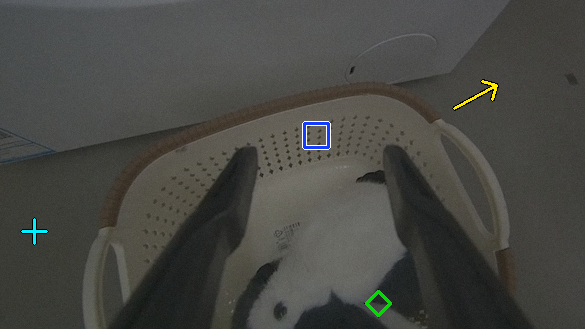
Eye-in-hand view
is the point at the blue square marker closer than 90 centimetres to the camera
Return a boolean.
True

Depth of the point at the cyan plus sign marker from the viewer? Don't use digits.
Forty-three centimetres

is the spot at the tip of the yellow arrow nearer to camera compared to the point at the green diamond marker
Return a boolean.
False

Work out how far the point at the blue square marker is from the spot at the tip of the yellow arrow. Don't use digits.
Thirty-two centimetres

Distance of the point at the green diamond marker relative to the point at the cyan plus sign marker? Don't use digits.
Forty-two centimetres

